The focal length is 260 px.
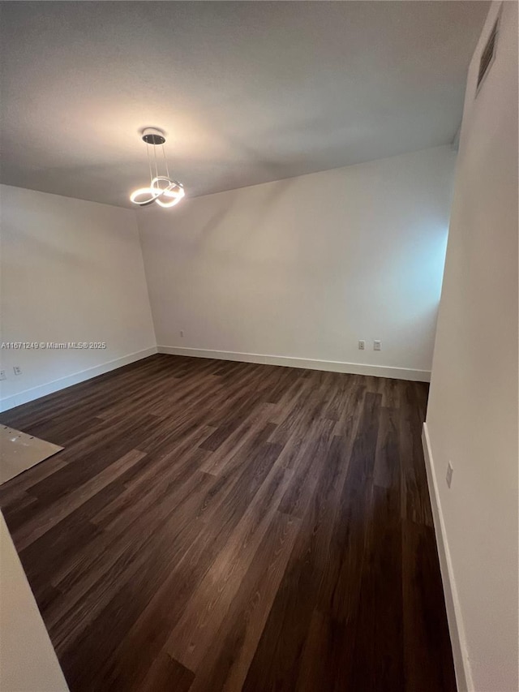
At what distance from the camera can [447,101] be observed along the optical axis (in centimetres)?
186

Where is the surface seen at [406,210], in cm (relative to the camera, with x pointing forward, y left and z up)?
(288, -161, 148)

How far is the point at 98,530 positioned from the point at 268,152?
3.26 meters

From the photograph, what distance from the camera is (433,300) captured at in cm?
299

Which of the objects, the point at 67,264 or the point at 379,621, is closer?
the point at 379,621

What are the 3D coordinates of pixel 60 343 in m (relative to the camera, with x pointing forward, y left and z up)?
(3.64, 2.74, 0.03)

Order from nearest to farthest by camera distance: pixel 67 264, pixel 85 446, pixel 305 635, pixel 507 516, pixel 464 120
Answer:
1. pixel 507 516
2. pixel 305 635
3. pixel 464 120
4. pixel 85 446
5. pixel 67 264

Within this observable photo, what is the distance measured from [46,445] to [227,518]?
190 cm

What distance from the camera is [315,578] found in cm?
127

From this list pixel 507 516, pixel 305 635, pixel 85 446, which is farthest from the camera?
pixel 85 446

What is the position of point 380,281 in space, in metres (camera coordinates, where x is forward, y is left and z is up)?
(3.19, -1.46, 0.77)

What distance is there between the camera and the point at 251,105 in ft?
5.88

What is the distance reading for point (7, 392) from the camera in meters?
3.19

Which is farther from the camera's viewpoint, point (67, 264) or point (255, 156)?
point (67, 264)

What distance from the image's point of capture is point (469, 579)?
942mm

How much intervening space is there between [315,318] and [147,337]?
3093 mm

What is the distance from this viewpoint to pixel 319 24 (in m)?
1.25

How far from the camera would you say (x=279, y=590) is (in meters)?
1.22

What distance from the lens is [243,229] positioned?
3725mm

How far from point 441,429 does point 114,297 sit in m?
4.53

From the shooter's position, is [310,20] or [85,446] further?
[85,446]

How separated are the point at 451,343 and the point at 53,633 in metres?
2.31

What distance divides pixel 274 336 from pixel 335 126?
2.50 metres
